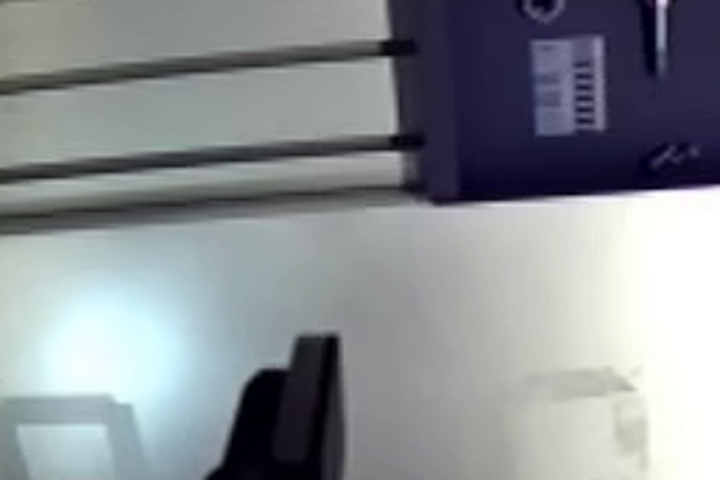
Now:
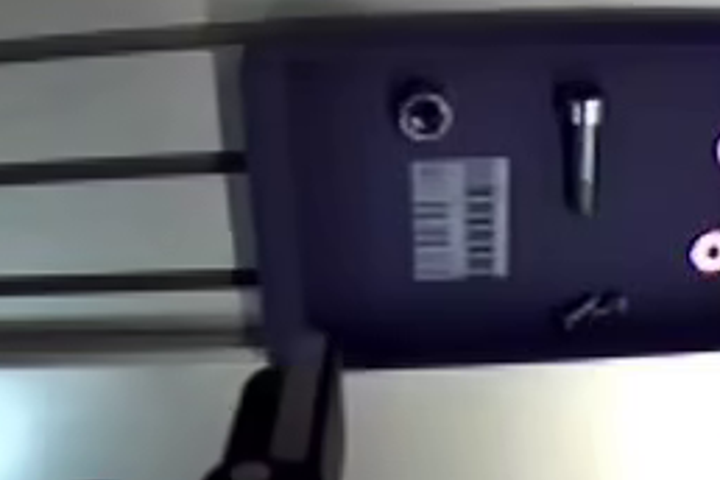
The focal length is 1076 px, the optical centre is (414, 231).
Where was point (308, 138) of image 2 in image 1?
[455, 24]
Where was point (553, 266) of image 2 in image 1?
[639, 121]
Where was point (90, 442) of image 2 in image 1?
[274, 286]
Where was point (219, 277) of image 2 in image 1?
[381, 142]
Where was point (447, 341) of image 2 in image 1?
[561, 185]
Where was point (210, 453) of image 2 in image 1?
[373, 291]
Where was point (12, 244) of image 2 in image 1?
[218, 120]
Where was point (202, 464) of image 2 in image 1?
[365, 302]
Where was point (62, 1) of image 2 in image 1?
out of view
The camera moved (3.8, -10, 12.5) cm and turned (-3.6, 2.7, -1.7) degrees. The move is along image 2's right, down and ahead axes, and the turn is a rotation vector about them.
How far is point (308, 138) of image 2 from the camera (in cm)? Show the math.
Same point in image 1: (455, 24)
Lens distortion: small
Without the rotation = (455, 24) rotated by (3.6, -2.7, 1.7) degrees = (412, -46)
Parallax in y = -46 - 138 = -184 px
Pixels from centre = -46 - 231 = -277 px
Depth = (focal length · move down - pixels from centre · move ahead) / parallax = (1076 · (-10) - (-277) · 12.5) / (-184) = (-10760 - (-3462.5)) / (-184) = -7297.5 / (-184) = 39.7 cm
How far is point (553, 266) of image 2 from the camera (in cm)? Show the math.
Same point in image 1: (639, 121)
Lens distortion: small
Without the rotation = (639, 121) rotated by (3.6, -2.7, 1.7) degrees = (592, 59)
Parallax in y = 59 - 266 = -207 px
Pixels from centre = 59 - 231 = -172 px
Depth = (focal length · move down - pixels from centre · move ahead) / parallax = (1076 · (-10) - (-172) · 12.5) / (-207) = (-10760 - (-2150)) / (-207) = -8610 / (-207) = 41.6 cm
